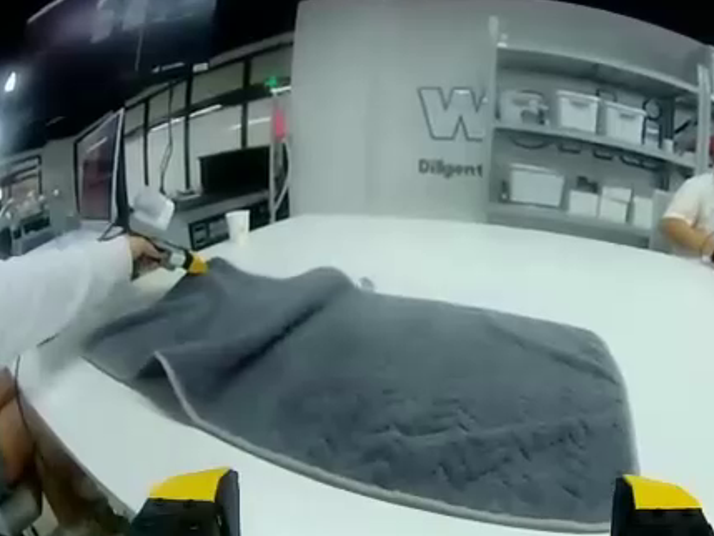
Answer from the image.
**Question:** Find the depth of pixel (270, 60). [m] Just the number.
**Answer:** 3.4

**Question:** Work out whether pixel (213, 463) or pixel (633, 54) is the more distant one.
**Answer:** pixel (633, 54)

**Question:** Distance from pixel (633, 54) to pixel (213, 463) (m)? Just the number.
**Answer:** 3.5

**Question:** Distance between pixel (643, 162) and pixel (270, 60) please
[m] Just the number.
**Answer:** 3.8

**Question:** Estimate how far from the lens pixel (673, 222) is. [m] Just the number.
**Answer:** 1.0

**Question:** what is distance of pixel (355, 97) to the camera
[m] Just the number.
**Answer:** 2.8

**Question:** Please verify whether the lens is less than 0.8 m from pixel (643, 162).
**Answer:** No

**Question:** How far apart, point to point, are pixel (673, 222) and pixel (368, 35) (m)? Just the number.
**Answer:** 2.7

